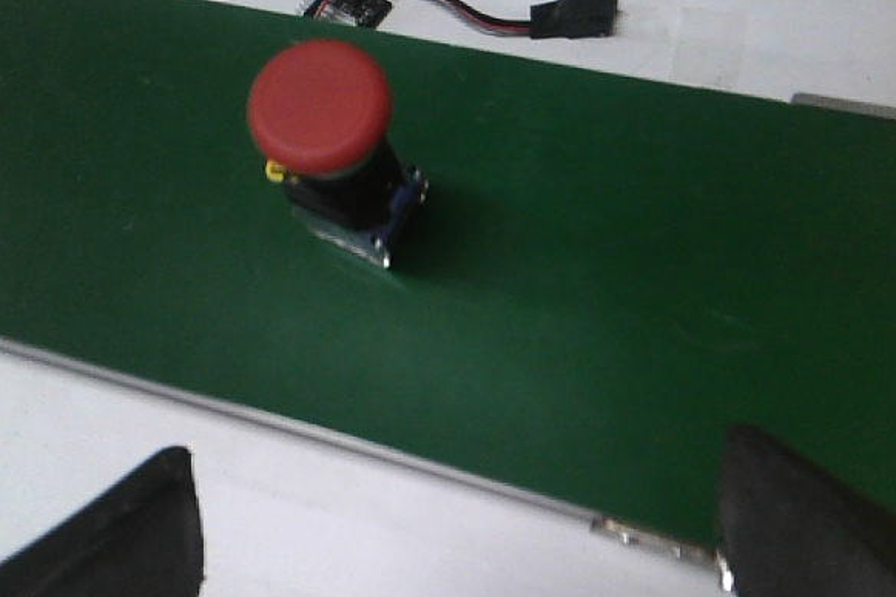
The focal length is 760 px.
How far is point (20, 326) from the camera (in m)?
0.27
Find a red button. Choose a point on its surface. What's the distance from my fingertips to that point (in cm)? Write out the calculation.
Where the fingertips would meet: at (469, 495), depth ≈ 11.7 cm
Red button: at (320, 97), depth ≈ 18.7 cm
Ahead = object depth - fingertip depth = 18.7 - 11.7 = 7.0 cm
Right of the fingertips ≈ -3.5 cm
Down from the fingertips ≈ -7.9 cm
Distance = √(ahead² + right² + down²) = √(7.0² + (-3.5)² + (-7.9)²) = 11.1 cm
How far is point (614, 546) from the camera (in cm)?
29.1
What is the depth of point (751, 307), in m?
0.24
